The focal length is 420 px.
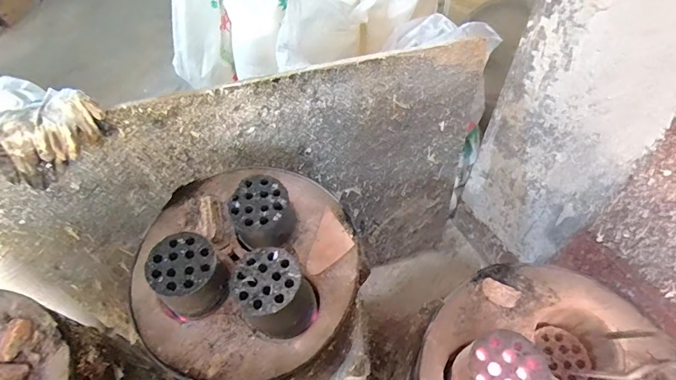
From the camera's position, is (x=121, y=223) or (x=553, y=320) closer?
(x=553, y=320)

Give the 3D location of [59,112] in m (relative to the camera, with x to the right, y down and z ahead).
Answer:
(-0.519, -0.144, 0.787)

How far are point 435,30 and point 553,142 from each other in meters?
0.704

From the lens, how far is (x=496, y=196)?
1.254m

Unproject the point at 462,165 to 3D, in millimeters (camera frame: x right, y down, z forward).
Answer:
(432, -84, 1465)

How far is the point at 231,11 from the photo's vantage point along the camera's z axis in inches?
67.32

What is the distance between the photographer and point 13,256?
3.490 feet

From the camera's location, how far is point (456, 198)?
4.890 feet

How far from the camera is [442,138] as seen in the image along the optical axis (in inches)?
42.34

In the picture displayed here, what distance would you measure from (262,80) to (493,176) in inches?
28.99

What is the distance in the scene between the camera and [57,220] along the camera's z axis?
100.8 cm

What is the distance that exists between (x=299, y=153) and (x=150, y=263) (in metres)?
0.480

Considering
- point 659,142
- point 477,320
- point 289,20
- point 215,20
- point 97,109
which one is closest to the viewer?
point 477,320

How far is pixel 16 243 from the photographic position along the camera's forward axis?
1040mm

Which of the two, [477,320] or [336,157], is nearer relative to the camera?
[477,320]

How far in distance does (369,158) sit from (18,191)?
78.7 centimetres

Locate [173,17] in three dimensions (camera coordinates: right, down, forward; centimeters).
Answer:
(-61.6, -64.6, 158.5)

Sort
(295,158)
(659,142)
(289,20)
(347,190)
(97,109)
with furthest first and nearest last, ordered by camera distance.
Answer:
(289,20)
(347,190)
(295,158)
(97,109)
(659,142)

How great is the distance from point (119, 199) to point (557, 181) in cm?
103.3

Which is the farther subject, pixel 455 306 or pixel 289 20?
pixel 289 20

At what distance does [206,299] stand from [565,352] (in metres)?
0.588

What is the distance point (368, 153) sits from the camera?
1.049 metres

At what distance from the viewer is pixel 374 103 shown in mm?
927
